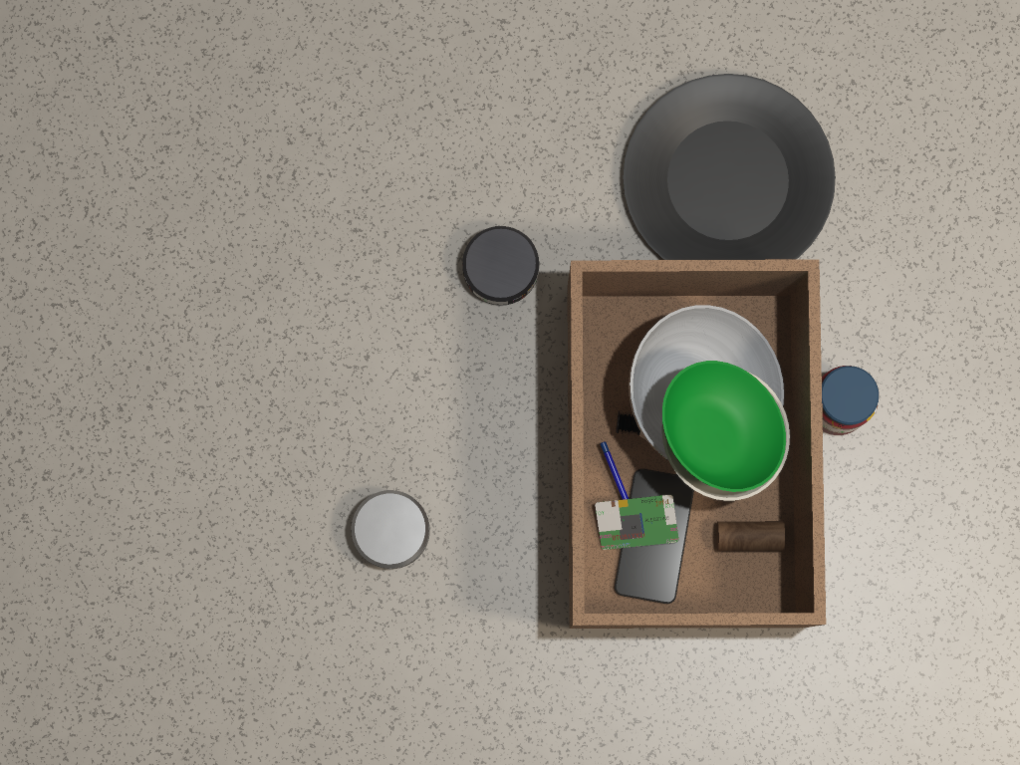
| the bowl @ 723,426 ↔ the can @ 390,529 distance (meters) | 0.4 |
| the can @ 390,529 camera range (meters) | 2.6 |
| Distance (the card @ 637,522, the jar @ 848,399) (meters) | 0.3 |
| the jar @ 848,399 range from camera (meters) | 2.6 |
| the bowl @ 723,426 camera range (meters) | 2.5 |
